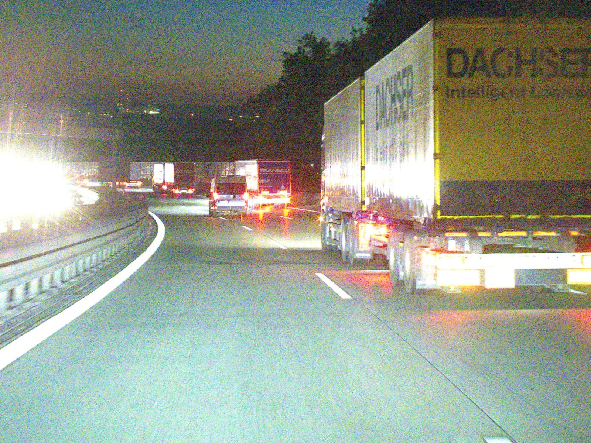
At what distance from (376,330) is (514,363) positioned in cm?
313

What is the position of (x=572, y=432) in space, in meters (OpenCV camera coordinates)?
(1.83, 1.38, 8.39)

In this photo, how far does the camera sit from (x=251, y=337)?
14.1 metres

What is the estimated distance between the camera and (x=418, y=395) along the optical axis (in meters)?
9.86

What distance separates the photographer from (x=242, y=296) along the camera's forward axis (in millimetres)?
19907

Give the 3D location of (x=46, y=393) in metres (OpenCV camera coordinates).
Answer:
(-1.95, 1.35, 9.91)

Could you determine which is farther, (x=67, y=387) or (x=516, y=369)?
(x=516, y=369)

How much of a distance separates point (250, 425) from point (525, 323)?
25.3ft

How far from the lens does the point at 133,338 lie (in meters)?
13.8

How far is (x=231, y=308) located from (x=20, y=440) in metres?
9.89

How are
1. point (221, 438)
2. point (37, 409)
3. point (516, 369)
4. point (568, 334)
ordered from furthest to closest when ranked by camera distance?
point (568, 334) > point (516, 369) > point (37, 409) > point (221, 438)

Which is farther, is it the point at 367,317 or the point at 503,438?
the point at 367,317

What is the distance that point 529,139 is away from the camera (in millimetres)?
16187

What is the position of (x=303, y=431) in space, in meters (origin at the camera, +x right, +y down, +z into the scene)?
(0.05, 1.38, 8.42)

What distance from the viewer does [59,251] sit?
20.6 meters

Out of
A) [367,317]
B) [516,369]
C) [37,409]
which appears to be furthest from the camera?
[367,317]

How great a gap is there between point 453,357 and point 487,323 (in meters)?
3.81

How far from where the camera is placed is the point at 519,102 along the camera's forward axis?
53.1 ft

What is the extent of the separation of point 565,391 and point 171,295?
10.8 metres

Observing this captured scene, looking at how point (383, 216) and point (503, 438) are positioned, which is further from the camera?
point (383, 216)

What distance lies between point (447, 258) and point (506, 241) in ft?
7.69

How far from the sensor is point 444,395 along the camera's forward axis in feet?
32.4

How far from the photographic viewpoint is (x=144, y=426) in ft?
28.1
